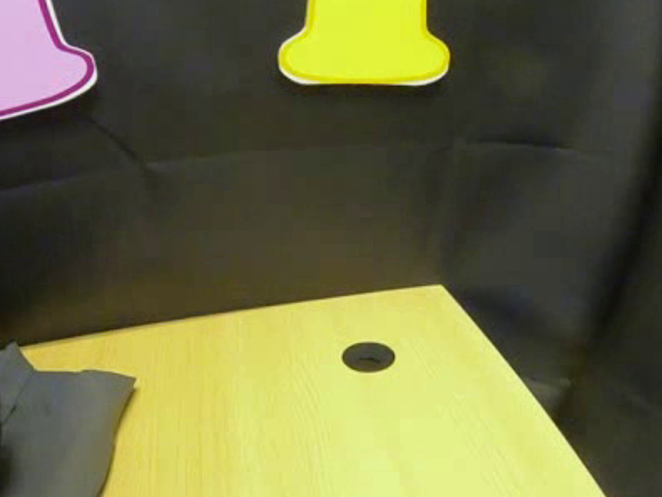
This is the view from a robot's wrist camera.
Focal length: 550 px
From the camera, how far is pixel (216, 51)? Measure in metres.
Answer:
Roughly 0.470 m.
What's the camera's distance to pixel (482, 102)? Measure in metres.
Answer:
Roughly 0.577 m.
Of pixel (397, 121) and pixel (179, 64), which one is farther from the camera?
Answer:
Pixel (397, 121).
Range to pixel (308, 327)? Measure in metres.
Answer:
Roughly 0.644 m.
Please report the distance between the lens and pixel (472, 117). Measure in metres.
Answer:
Roughly 0.585 m.
Less than 0.8 m between the lens and pixel (273, 430)? True or false?
Answer:
True.
Please give distance of pixel (482, 102) from pixel (216, 51). Measure in metres.
Answer:
Roughly 0.288 m.
